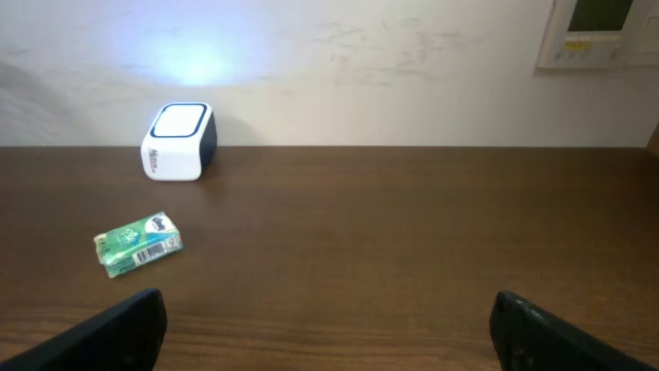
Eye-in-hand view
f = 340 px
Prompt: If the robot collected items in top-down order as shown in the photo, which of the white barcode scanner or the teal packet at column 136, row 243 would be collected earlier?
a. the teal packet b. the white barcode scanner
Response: b. the white barcode scanner

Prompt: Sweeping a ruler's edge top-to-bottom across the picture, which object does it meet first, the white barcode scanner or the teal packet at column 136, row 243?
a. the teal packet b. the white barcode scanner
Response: b. the white barcode scanner

